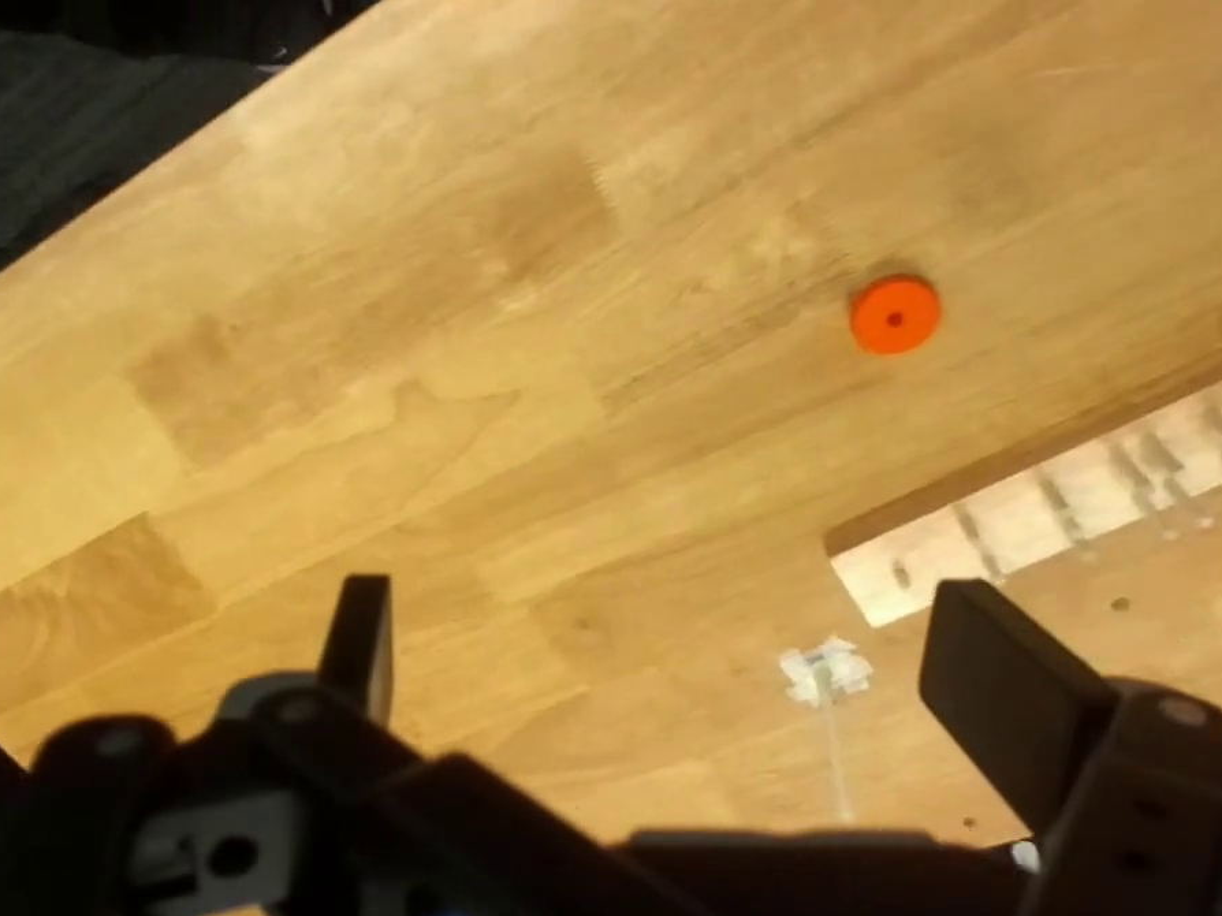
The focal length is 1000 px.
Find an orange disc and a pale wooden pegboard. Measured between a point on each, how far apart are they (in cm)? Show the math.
Orange disc: at (894, 309), depth ≈ 46.2 cm
Pale wooden pegboard: at (1034, 503), depth ≈ 50.0 cm
Gap in the image plane ≈ 12.4 cm
Depth gap = 50.0 - 46.2 = 3.8 cm
Straight-line distance = √(gap in the image plane² + depth gap²) = √(12.4² + 3.8²) = 13.0 cm
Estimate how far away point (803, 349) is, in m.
0.488
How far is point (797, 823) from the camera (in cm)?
64.8
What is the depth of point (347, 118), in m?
0.462
